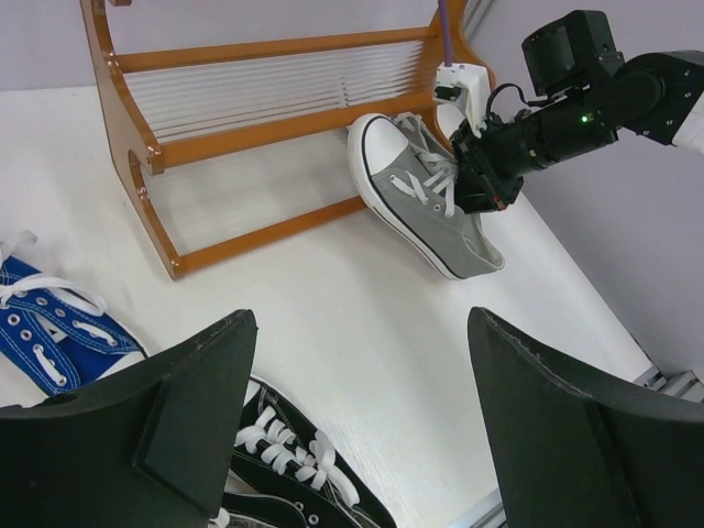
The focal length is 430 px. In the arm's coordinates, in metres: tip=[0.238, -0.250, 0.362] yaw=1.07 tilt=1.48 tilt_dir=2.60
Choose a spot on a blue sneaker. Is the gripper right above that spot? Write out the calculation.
Blue sneaker: at (59, 338)
Going straight down, the gripper lands at: (254, 464)
Error right in the image ≈ -0.186 m
Error up in the image ≈ 0.092 m
Image right, in the arm's axes = (cos(yaw), sin(yaw)) = (cos(1.07), sin(1.07)) = (0.480, 0.877)
Image up, in the arm's axes = (-sin(yaw), cos(yaw)) = (-0.877, 0.480)
Move = error right · image right + error up · image up = -0.186 · (0.480, 0.877) + 0.092 · (-0.877, 0.480) = (-0.170, -0.119) m
Goal = tip + move = (0.238, -0.250) + (-0.170, -0.119) = (0.068, -0.369) m
Distance to move = √((-0.170)² + (-0.119)²) = 0.208 m
Lined up (within 0.02 m)? 0.208 ≥ 0.02, so no
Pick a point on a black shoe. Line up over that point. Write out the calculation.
Black shoe: at (287, 459)
Going straight down, the gripper lands at: (254, 464)
Error right in the image ≈ 0.026 m
Error up in the image ≈ 0.003 m
Image right, in the arm's axes = (cos(yaw), sin(yaw)) = (cos(1.07), sin(1.07)) = (0.480, 0.877)
Image up, in the arm's axes = (-sin(yaw), cos(yaw)) = (-0.877, 0.480)
Move = error right · image right + error up · image up = 0.026 · (0.480, 0.877) + 0.003 · (-0.877, 0.480) = (0.010, 0.024) m
Goal = tip + move = (0.238, -0.250) + (0.010, 0.024) = (0.248, -0.226) m
Distance to move = √(0.010² + 0.024²) = 0.026 m
Lined up before moving (within 0.02 m)? 0.026 ≥ 0.02, so no
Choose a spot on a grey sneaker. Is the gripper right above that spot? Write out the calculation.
Grey sneaker: at (404, 173)
Going straight down, the gripper lands at: (254, 464)
Error right in the image ≈ 0.120 m
Error up in the image ≈ 0.306 m
Image right, in the arm's axes = (cos(yaw), sin(yaw)) = (cos(1.07), sin(1.07)) = (0.480, 0.877)
Image up, in the arm's axes = (-sin(yaw), cos(yaw)) = (-0.877, 0.480)
Move = error right · image right + error up · image up = 0.120 · (0.480, 0.877) + 0.306 · (-0.877, 0.480) = (-0.211, 0.252) m
Goal = tip + move = (0.238, -0.250) + (-0.211, 0.252) = (0.027, 0.002) m
Distance to move = √((-0.211)² + 0.252²) = 0.329 m
Lined up (within 0.02 m)? 0.329 ≥ 0.02, so no
